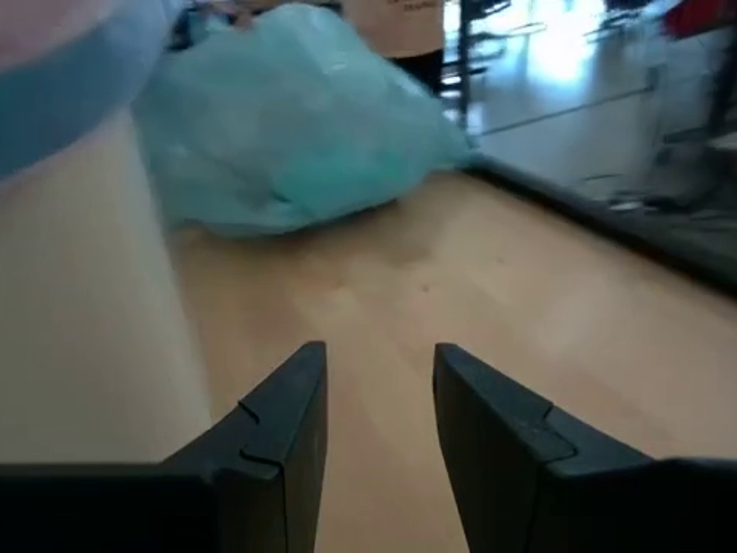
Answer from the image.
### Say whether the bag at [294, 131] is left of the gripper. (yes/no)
Yes

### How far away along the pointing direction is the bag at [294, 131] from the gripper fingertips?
400 mm

